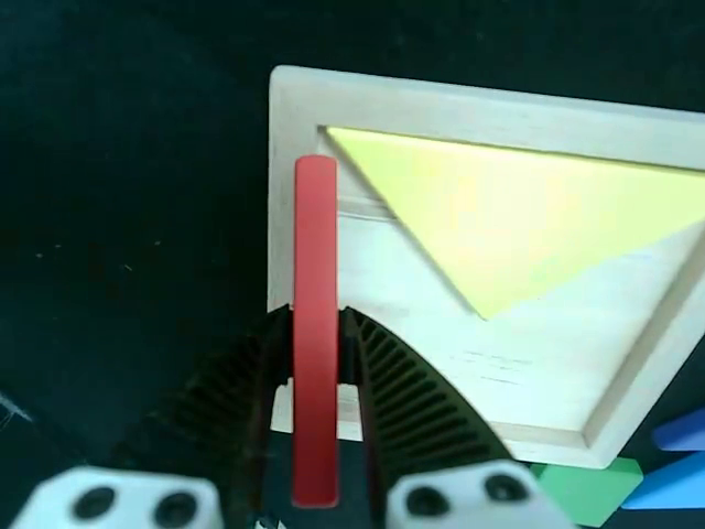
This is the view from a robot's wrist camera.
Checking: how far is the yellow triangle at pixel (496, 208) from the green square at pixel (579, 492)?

My estimate is 12.7 cm.

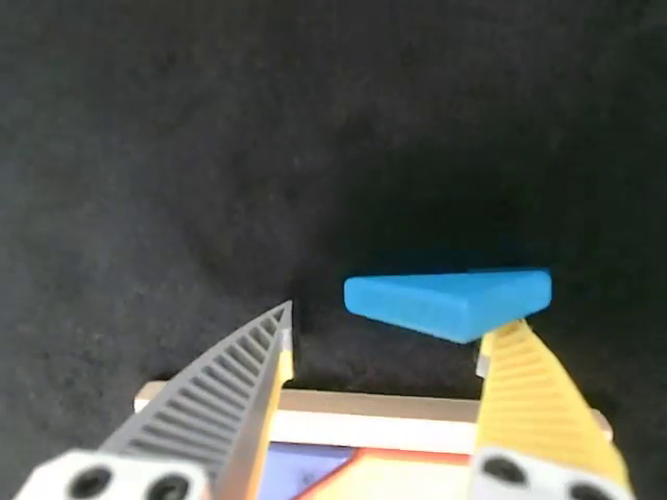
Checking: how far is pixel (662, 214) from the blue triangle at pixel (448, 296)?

My estimate is 5.4 cm.

